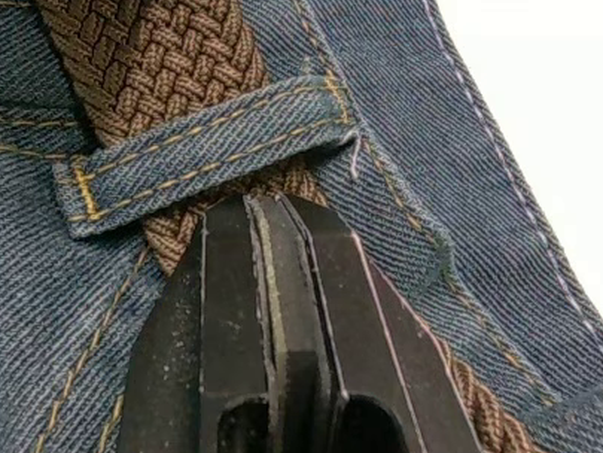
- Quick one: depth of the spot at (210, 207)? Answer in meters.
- approximately 0.087m
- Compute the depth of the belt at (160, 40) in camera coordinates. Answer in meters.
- approximately 0.093m
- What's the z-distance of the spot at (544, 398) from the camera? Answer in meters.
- approximately 0.094m
